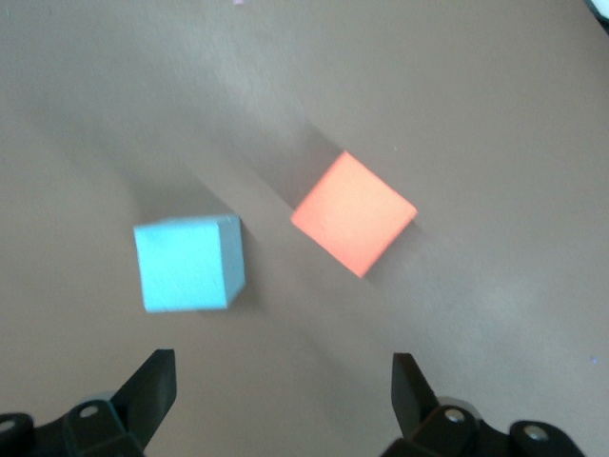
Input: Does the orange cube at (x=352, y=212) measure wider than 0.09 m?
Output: No
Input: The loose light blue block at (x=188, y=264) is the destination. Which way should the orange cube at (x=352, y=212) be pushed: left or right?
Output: Left
